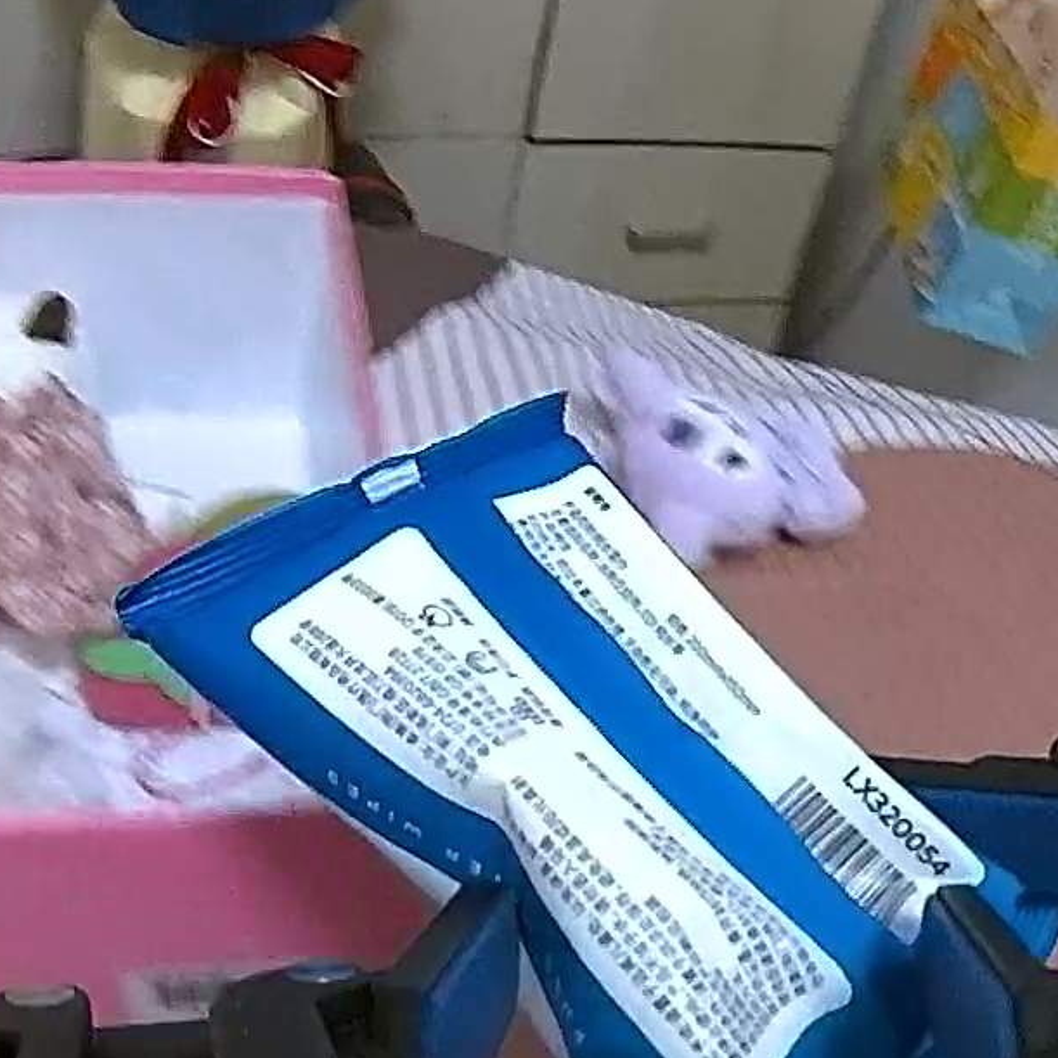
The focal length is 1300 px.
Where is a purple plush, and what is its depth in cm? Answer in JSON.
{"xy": [721, 477], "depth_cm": 48.1}
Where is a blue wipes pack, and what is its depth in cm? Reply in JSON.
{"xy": [461, 641], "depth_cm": 17.4}
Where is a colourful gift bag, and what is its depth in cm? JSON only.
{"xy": [1010, 203], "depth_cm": 88.4}
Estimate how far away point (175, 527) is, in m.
0.429
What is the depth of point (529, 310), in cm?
63.8
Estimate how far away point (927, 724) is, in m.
0.461
